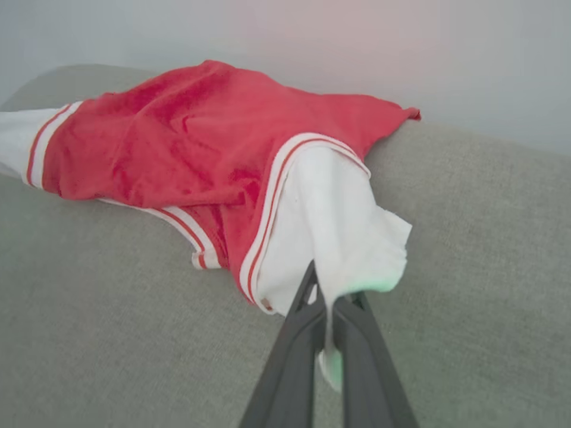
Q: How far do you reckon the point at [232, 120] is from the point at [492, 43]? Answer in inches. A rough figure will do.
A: Just about 12 inches.
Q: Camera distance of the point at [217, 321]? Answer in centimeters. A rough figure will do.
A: 22 centimeters.
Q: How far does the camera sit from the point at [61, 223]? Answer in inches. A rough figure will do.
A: I'd say 13 inches.
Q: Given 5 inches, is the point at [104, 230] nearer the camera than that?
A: No.
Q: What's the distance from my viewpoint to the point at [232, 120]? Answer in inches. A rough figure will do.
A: Depth: 10 inches.
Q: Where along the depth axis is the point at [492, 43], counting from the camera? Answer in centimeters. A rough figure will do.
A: Somewhere near 29 centimeters.
